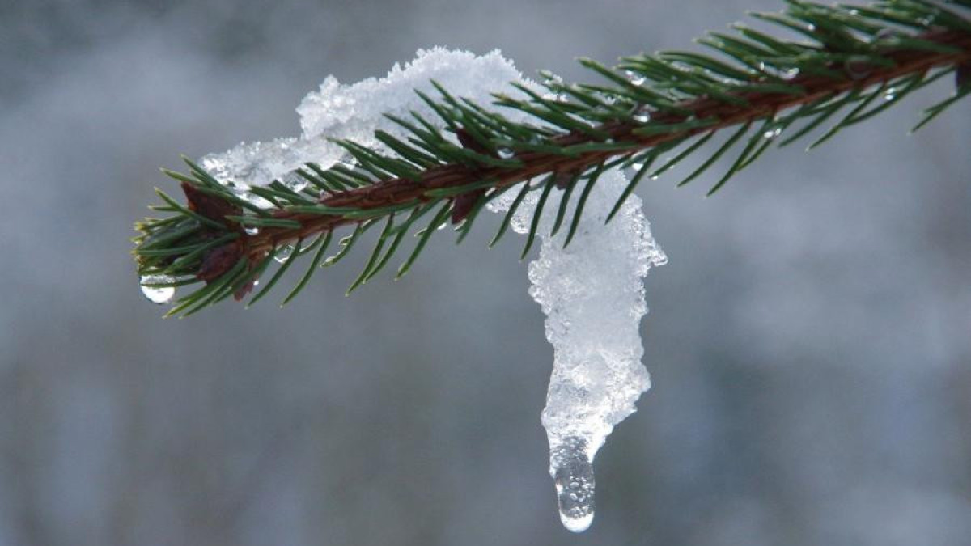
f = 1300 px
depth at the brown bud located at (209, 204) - 14.8 centimeters
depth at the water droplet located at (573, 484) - 18.4 centimeters
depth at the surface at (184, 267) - 14.6 centimeters
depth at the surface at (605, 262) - 17.0 centimeters
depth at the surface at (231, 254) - 14.8 centimeters
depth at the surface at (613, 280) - 17.1 centimeters
